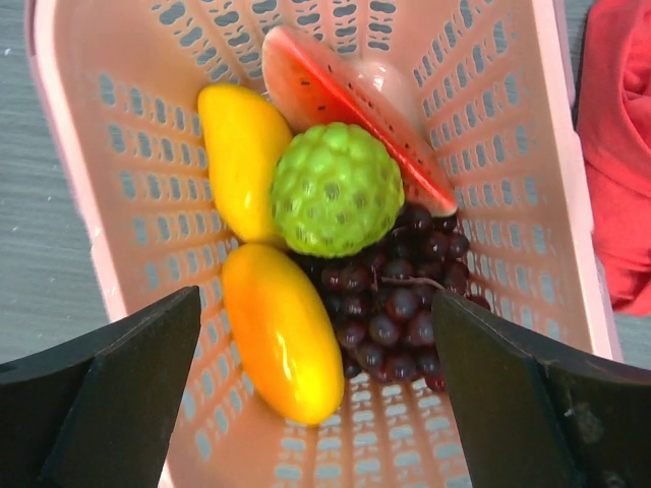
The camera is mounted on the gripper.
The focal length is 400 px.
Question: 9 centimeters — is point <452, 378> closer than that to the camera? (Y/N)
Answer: N

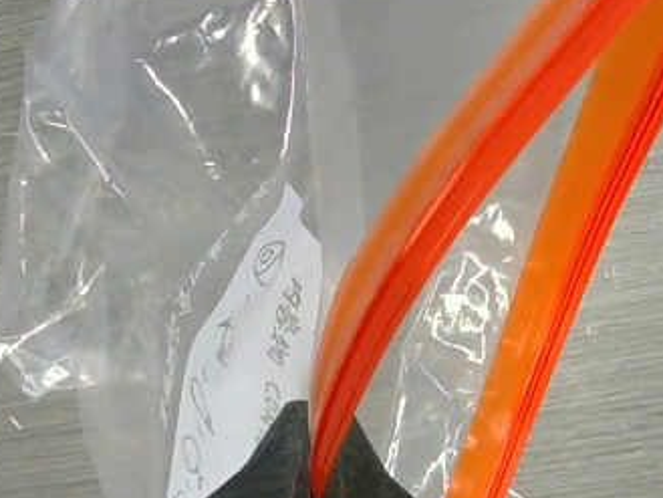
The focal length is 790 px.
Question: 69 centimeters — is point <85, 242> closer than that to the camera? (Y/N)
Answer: Y

